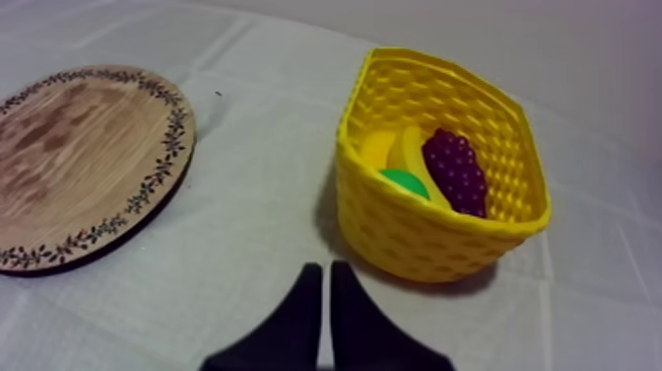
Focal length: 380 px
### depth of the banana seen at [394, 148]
The banana seen at [394, 148] has a depth from the camera of 405 millimetres.

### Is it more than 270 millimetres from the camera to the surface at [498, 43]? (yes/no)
yes

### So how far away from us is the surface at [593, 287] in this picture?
The depth of the surface at [593, 287] is 358 millimetres.

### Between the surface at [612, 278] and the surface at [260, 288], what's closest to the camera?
Between the surface at [612, 278] and the surface at [260, 288], the one closer to the camera is the surface at [260, 288].

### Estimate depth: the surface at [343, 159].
As far as I can tell, the surface at [343, 159] is 264 millimetres from the camera.

